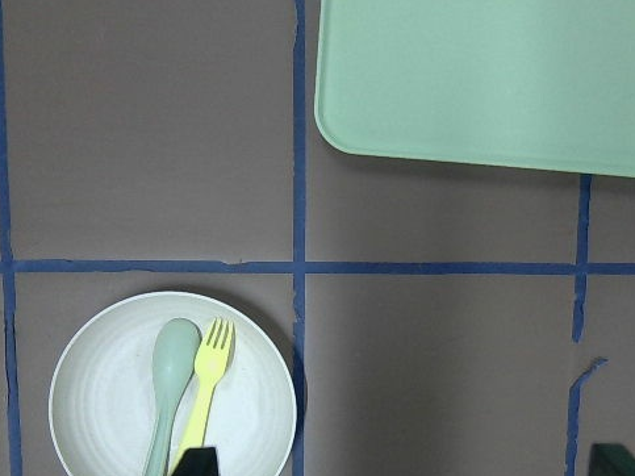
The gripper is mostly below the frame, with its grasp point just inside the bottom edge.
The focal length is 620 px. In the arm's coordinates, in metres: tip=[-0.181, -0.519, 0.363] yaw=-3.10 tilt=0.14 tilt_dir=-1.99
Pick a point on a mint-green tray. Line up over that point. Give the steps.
Mint-green tray: pixel (619, 87)
Spot straight below the gripper: (355, 325)
Offset right in the image ≈ 0.216 m
Offset up in the image ≈ 0.188 m
Image right, in the arm's axes = (cos(yaw), sin(yaw)) = (cos(-3.10), sin(-3.10)) = (-0.999, -0.042)
Image up, in the arm's axes = (-sin(yaw), cos(yaw)) = (0.042, -0.999)
Move = offset right × image right + offset up × image up = 0.216 × (-0.999, -0.042) + 0.188 × (0.042, -0.999) = (-0.208, -0.197) m
Goal = tip + move = (-0.181, -0.519) + (-0.208, -0.197) = (-0.389, -0.716) m
Length of the move = √((-0.208)² + (-0.197)²) = 0.286 m
Already lined up (within 0.02 m)? 0.286 ≥ 0.02, so no
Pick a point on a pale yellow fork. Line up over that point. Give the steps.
Pale yellow fork: pixel (213, 350)
Spot straight below the gripper: (355, 325)
Offset right in the image ≈ -0.115 m
Offset up in the image ≈ -0.016 m
Image right, in the arm's axes = (cos(yaw), sin(yaw)) = (cos(-3.10), sin(-3.10)) = (-0.999, -0.042)
Image up, in the arm's axes = (-sin(yaw), cos(yaw)) = (0.042, -0.999)
Move = offset right × image right + offset up × image up = -0.115 × (-0.999, -0.042) + (-0.016) × (0.042, -0.999) = (0.114, 0.021) m
Goal = tip + move = (-0.181, -0.519) + (0.114, 0.021) = (-0.067, -0.498) m
Length of the move = √(0.114² + 0.021²) = 0.116 m
Already lined up (within 0.02 m)? 0.116 ≥ 0.02, so no
